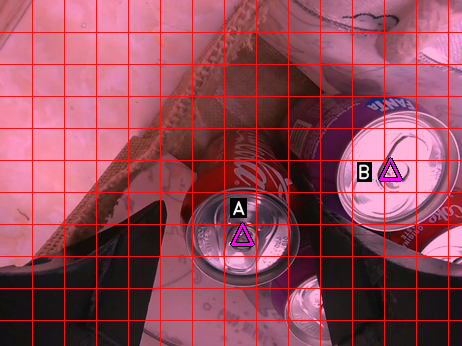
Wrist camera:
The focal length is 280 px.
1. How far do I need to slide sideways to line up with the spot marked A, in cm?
Right: 0.3 centimetres.
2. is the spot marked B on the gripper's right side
Yes.
